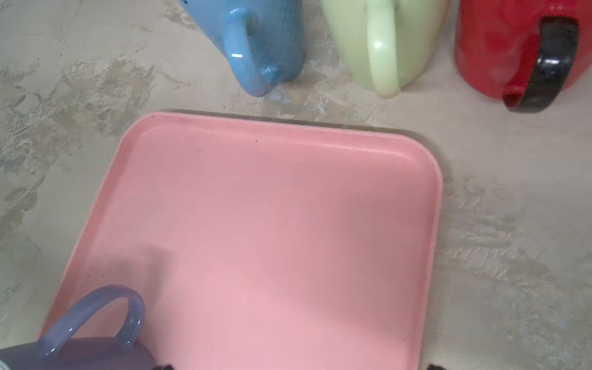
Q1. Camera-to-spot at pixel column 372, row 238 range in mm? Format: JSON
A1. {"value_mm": 211}

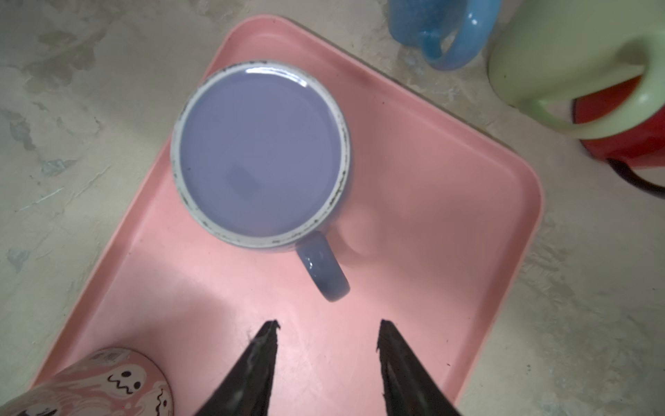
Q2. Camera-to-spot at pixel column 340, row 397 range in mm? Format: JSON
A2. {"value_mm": 175}

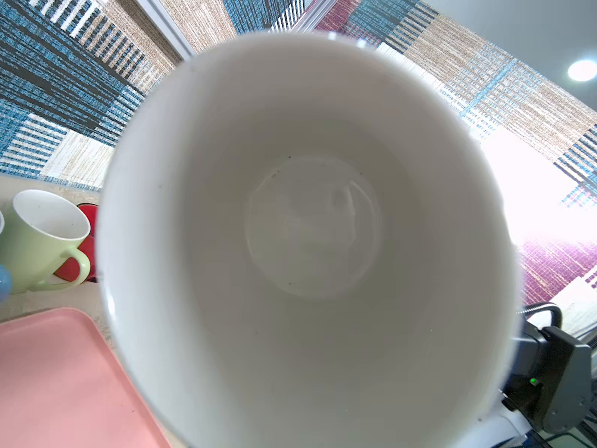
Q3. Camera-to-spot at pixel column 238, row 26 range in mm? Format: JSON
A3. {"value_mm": 584}

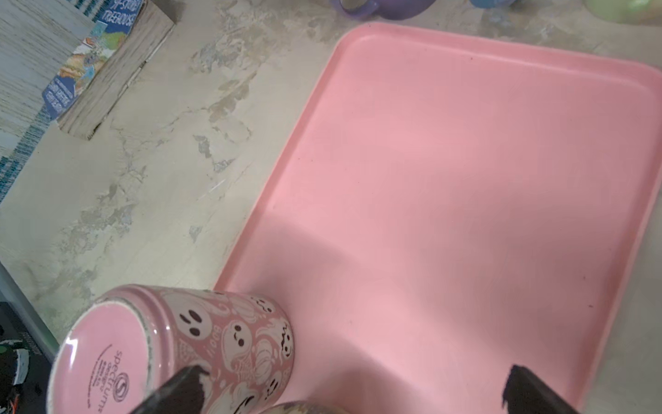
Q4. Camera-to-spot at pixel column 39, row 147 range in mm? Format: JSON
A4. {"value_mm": 509}

